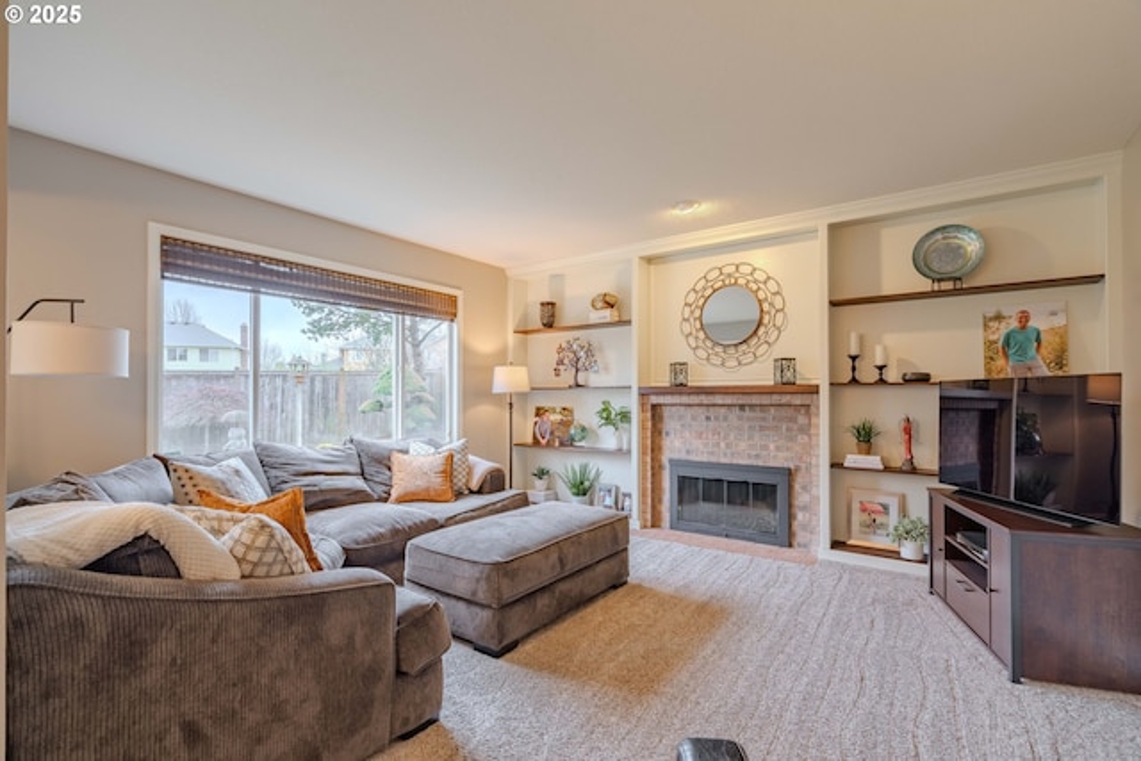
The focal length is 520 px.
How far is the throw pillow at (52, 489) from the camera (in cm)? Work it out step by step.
Opposite edges: (5, 501), (106, 493)
Real span ≈ 38.1 cm
Span in the image = √((106 − 5)² + (501 − 493)²) = 101 px
Depth = focal length × real span / span in the image = 520 × 38.1 / 101 = 196.2 cm
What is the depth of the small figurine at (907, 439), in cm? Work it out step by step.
Opposite edges: (906, 415), (908, 471)
Real span ≈ 37.6 cm
Span in the image = √((908 − 906)² + (471 − 415)²) = 56 px
Depth = focal length × real span / span in the image = 520 × 37.6 / 56 = 349.1 cm
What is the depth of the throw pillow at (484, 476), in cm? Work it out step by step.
Opposite edges: (476, 455), (476, 493)
Real span ≈ 29.1 cm
Span in the image = 493 − 455 = 38 px
Depth = focal length × real span / span in the image = 520 × 29.1 / 38 = 398.2 cm
